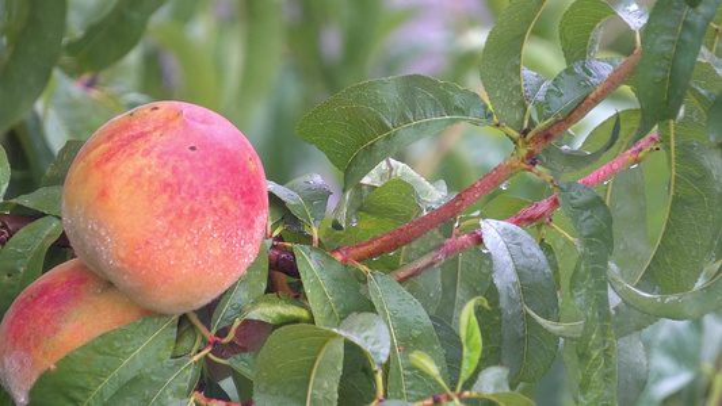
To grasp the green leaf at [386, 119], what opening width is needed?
Approximately 0.027 m

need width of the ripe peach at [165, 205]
Approximately 0.071 m

